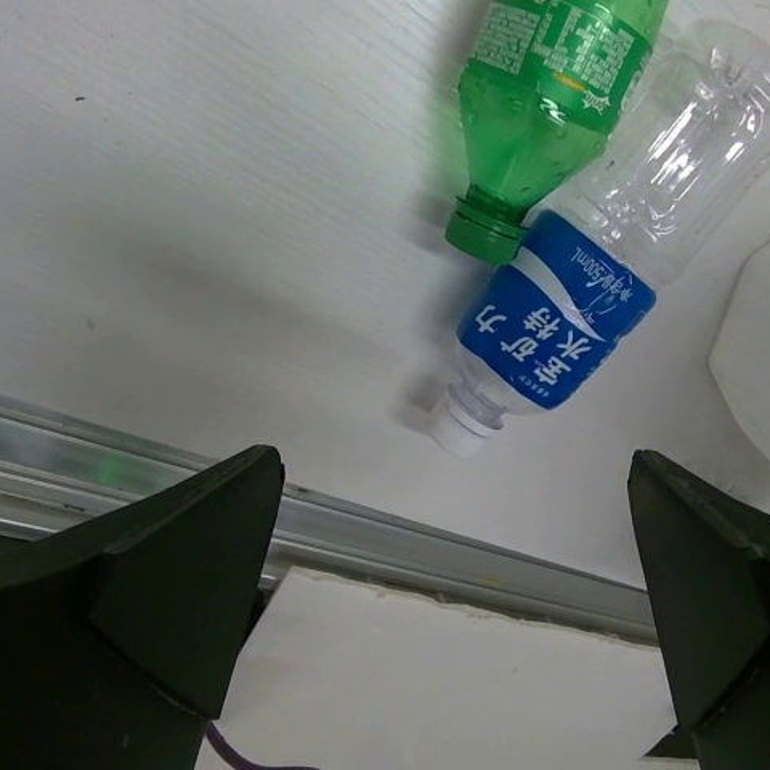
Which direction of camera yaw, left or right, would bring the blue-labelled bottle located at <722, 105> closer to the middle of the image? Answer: right
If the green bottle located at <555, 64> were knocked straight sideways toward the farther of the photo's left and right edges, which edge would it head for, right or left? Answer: left
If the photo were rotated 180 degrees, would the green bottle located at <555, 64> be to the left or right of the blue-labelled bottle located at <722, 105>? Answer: right
